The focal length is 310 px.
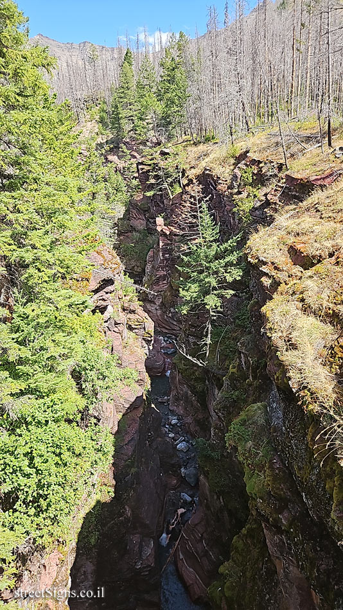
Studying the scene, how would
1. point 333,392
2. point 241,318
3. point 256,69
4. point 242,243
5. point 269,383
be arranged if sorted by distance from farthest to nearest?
point 256,69, point 242,243, point 241,318, point 269,383, point 333,392

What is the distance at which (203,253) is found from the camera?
17578 millimetres

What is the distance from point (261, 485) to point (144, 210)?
3643cm

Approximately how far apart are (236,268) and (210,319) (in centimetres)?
336

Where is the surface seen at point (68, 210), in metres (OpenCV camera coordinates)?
(-3.33, -3.04, 10.03)

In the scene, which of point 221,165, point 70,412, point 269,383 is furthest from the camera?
point 221,165

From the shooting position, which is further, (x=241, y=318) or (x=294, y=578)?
(x=241, y=318)

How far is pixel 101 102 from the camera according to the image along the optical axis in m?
65.9

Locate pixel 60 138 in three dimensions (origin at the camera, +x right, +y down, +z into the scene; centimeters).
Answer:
(-466, -697, 1300)

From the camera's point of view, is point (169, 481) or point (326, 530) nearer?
point (326, 530)

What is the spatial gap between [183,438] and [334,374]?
18.4 m

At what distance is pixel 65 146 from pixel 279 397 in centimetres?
1149

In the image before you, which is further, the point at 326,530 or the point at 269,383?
the point at 269,383

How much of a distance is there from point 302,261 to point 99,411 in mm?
9181

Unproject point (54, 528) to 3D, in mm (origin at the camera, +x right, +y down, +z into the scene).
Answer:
(-3060, 5826, 8117)

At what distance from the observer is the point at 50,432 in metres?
8.38

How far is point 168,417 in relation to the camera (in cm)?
2408

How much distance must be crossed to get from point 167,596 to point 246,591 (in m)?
7.60

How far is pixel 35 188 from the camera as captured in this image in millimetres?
9414

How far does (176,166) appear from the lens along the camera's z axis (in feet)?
107

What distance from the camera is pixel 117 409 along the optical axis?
16219 mm

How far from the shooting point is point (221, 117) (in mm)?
36812

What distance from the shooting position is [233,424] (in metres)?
9.93
